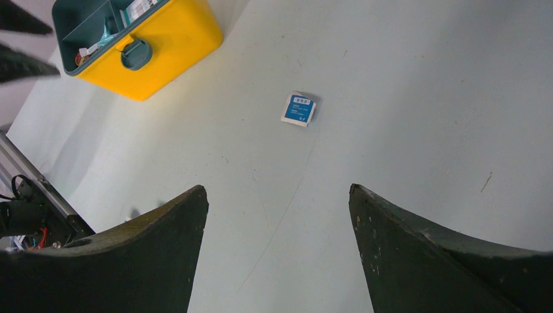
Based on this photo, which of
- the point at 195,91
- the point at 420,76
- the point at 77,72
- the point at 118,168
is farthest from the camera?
the point at 118,168

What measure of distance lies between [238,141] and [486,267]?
1.298ft

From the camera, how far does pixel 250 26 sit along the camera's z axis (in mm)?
463

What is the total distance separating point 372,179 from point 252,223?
0.572ft

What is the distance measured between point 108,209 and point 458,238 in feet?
1.822

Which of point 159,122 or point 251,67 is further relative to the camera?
point 159,122

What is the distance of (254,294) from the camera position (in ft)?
1.251

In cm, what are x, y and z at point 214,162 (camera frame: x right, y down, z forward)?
(-10.1, 0.7, 44.0)

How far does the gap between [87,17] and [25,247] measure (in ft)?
1.530

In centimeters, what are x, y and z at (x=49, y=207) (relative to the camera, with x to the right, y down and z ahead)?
(-44.3, 9.7, 53.7)

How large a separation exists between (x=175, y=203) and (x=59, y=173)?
607 mm

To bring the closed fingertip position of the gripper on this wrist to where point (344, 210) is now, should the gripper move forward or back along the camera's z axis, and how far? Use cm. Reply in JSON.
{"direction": "forward", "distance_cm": 21.0}

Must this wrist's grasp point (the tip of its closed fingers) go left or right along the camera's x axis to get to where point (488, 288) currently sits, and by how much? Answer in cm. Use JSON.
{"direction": "right", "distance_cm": 4.2}

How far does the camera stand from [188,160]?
0.458 meters

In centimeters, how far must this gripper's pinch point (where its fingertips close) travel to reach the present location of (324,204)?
23.3

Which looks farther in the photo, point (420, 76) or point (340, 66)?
point (340, 66)

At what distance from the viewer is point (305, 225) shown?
37.4 centimetres

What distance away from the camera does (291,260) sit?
37.2cm

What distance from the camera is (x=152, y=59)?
1.411 feet

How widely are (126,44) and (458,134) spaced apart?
44.5cm

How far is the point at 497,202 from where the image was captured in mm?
305

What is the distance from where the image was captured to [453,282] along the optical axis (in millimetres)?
61

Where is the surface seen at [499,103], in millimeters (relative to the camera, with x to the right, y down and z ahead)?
(255, -63, 321)

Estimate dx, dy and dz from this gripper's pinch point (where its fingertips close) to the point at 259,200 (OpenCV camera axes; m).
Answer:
(-0.028, 0.044, 0.253)

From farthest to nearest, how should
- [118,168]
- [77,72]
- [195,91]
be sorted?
[118,168], [195,91], [77,72]

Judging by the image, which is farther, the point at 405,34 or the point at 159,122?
the point at 159,122

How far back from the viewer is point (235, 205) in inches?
16.30
